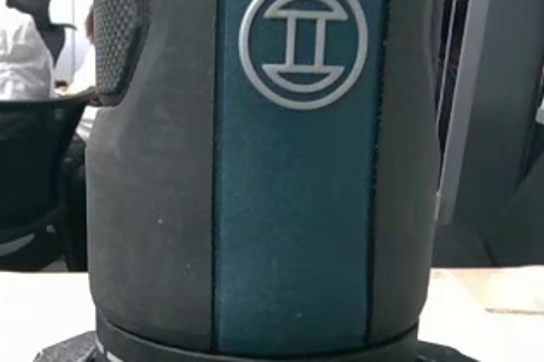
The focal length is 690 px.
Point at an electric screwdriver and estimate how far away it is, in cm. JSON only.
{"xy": [262, 149], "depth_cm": 6.4}
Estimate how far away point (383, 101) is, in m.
0.07
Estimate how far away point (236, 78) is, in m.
0.06
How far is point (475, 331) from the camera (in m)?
0.52
